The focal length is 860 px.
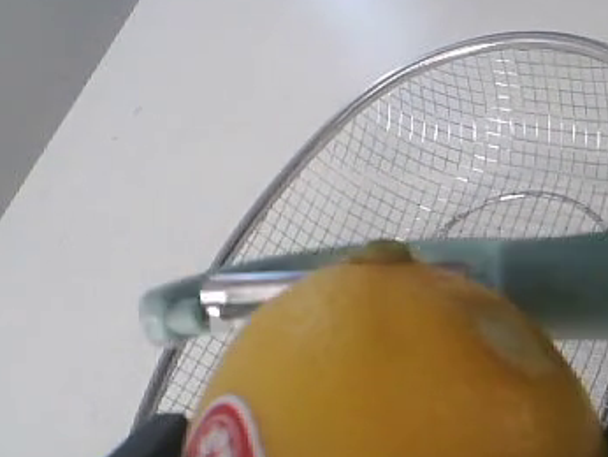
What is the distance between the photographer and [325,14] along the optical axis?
1.819 feet

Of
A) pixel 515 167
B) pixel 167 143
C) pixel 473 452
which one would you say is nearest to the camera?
pixel 473 452

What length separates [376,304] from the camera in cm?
10.1

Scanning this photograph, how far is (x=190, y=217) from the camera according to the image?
1.724 ft

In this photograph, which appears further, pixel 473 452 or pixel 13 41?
pixel 13 41

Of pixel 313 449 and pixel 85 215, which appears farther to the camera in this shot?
pixel 85 215

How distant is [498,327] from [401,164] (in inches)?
12.16

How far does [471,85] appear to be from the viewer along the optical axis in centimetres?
38.4

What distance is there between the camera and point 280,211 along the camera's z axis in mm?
400

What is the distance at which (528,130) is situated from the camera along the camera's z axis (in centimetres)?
37.5

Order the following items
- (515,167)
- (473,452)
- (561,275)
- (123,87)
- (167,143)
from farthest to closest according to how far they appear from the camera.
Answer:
(123,87) > (167,143) > (515,167) > (561,275) > (473,452)

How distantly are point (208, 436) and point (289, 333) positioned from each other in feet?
0.050

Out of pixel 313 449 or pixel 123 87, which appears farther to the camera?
pixel 123 87

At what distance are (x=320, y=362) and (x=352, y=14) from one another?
0.467 m

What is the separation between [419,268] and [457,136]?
295 millimetres

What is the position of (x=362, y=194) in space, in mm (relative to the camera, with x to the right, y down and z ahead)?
(28, -16, 407)

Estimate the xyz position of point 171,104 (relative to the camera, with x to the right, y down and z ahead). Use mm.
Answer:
(-89, -83, 598)

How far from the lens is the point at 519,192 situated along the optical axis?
0.386 m

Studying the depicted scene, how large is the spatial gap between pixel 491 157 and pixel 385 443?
31.7 centimetres

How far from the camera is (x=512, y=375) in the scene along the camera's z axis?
0.312 feet

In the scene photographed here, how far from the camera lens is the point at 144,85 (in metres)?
0.629

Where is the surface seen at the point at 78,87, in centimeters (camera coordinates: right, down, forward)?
(-27.7, -17.5, 111.3)

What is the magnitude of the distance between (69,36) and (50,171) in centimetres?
49.3
